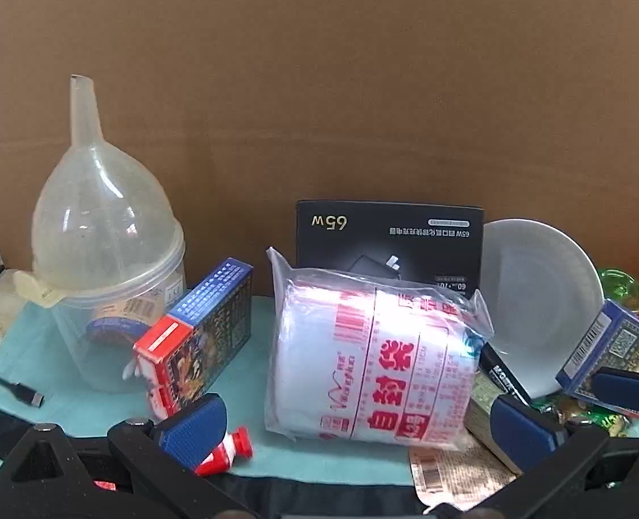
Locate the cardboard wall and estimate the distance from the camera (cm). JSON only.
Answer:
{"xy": [421, 52], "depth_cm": 21.3}

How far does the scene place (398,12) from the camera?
20.2 centimetres

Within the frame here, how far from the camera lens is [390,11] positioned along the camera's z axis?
20.2 cm

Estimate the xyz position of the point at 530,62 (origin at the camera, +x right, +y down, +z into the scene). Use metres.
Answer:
(0.120, -0.119, 0.206)

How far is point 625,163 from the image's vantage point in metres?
0.230

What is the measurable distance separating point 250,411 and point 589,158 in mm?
269

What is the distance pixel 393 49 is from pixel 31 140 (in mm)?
261

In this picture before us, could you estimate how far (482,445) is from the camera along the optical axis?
215 millimetres

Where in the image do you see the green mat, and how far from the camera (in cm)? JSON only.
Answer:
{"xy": [51, 359], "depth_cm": 23.7}

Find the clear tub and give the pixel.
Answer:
(119, 320)

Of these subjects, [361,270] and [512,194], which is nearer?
[361,270]

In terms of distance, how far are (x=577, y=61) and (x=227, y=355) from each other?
0.280 metres

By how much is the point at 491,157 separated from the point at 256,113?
14.7cm

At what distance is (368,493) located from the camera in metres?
0.190

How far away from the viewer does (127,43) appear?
0.714 ft

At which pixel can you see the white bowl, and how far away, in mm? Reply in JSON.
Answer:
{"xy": [540, 303], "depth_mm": 249}

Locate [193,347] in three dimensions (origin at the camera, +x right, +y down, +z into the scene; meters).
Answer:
(-0.065, 0.044, 0.205)

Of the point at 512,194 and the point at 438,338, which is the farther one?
the point at 512,194

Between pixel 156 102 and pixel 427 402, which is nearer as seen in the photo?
pixel 427 402

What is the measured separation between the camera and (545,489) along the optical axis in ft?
0.197

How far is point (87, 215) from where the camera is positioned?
0.178 metres
